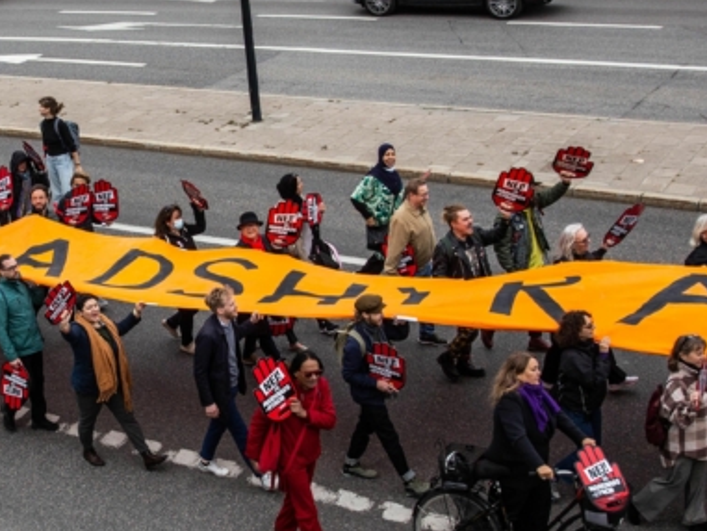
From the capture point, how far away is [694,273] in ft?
33.5

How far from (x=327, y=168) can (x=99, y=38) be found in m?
12.0

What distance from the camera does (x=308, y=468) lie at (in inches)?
341

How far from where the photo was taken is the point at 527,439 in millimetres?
8296

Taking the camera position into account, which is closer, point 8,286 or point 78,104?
point 8,286

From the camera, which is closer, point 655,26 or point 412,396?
point 412,396

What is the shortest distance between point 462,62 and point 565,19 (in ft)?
12.9

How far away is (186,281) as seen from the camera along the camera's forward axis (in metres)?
11.0

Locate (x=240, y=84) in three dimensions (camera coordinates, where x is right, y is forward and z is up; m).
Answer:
(-2.19, 22.62, 3.48)

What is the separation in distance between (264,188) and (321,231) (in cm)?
222

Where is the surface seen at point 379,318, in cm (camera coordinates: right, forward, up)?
(18, 950, -42)

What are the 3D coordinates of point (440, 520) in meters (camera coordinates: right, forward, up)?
(0.63, 9.15, -1.93)

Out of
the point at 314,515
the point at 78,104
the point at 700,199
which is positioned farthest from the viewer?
the point at 78,104

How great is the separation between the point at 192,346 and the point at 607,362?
15.7 ft

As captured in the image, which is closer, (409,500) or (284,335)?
(409,500)

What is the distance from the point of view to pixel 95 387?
1001 cm

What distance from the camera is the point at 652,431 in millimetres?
8930

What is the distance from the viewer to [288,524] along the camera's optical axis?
9.09m

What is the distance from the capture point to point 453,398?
1124cm

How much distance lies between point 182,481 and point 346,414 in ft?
6.20

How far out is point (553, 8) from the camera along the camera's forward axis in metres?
27.5

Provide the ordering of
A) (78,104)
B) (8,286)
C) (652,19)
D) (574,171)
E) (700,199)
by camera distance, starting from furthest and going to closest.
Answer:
(652,19) > (78,104) > (700,199) > (574,171) > (8,286)

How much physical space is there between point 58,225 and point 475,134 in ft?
27.2
